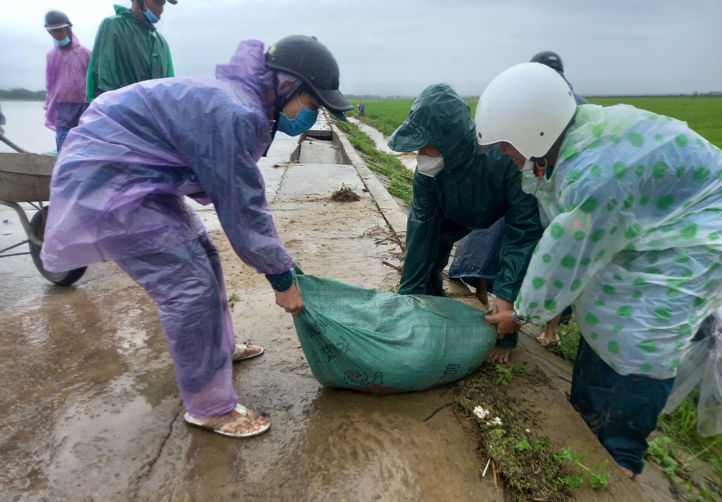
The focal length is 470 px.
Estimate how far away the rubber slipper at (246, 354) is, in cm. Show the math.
Opposite edges: (232, 352), (264, 352)
Physical size across the line of sight ~ 15.6 cm
Size in the image = 264 - 232 = 32 px
Distance = focal length * physical size / size in the image = 470 * 15.6 / 32 = 229.1 cm
